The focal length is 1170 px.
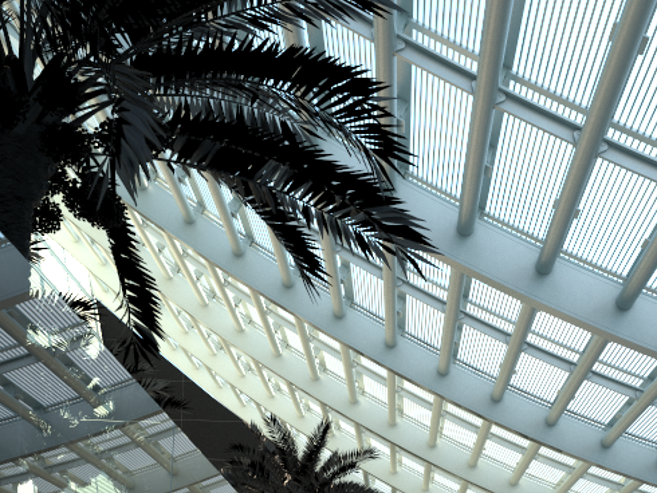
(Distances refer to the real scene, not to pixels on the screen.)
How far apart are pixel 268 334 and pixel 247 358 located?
500 centimetres

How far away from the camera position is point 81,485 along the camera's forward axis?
14.9ft

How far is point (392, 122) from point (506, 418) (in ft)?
26.4

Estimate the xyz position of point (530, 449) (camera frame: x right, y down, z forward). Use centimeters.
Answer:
(358, 351, 2060)

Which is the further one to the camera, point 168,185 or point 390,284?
point 168,185

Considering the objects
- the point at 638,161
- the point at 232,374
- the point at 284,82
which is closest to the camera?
the point at 284,82

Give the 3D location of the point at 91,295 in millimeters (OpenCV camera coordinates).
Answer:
(-7550, 1619, 39024)

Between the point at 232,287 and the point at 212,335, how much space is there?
904 cm

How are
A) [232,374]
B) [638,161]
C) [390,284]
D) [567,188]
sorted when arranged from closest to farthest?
[638,161]
[567,188]
[390,284]
[232,374]

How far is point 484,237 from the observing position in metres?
13.1

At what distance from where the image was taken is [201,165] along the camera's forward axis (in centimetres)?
870

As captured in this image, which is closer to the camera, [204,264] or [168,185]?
[168,185]

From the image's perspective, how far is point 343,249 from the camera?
651 inches

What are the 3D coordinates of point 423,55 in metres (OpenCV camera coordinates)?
(0.81, -1.56, 10.60)

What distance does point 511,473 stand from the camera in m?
24.2

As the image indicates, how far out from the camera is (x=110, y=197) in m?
7.98

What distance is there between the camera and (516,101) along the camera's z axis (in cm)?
1041

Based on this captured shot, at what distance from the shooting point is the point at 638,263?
11.6 m

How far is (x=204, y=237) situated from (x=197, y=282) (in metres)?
4.92

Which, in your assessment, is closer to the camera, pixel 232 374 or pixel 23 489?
pixel 23 489

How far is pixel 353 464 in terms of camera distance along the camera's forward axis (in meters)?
24.3

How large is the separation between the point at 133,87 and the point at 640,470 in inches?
541

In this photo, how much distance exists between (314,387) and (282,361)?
2.96ft
